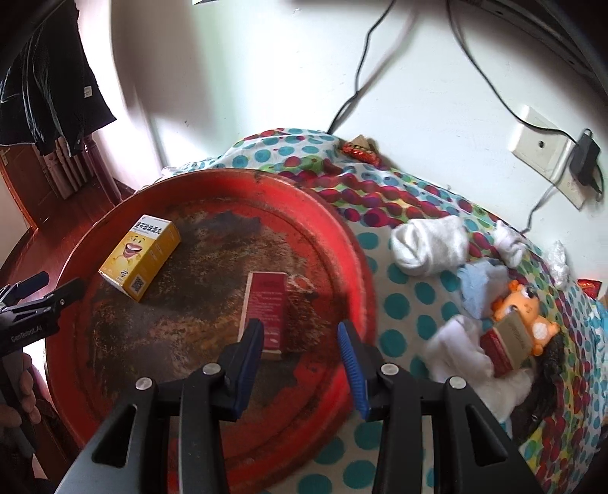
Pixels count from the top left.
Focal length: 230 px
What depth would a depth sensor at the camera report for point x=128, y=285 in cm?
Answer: 17.1
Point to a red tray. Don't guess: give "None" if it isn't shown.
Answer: x=353, y=242
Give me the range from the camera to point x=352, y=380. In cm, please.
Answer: 8.3
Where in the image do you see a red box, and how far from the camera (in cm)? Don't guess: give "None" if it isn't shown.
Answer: x=266, y=307, 16.0 centimeters
